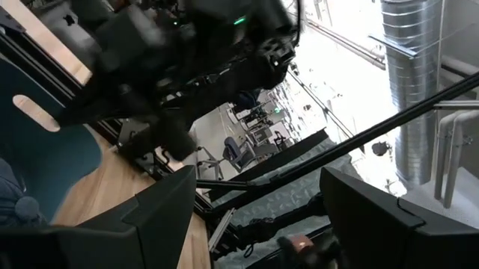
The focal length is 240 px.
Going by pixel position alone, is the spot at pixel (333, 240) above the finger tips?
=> No.
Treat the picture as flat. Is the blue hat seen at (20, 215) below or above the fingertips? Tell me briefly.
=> The blue hat seen at (20, 215) appears below the fingertips in the picture.
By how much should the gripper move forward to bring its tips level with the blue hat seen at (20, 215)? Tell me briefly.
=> 7.3 centimetres forward.
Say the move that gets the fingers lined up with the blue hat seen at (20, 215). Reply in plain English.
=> Needs 20.0 centimetres to the left and 7.9 centimetres down to point at the blue hat seen at (20, 215).
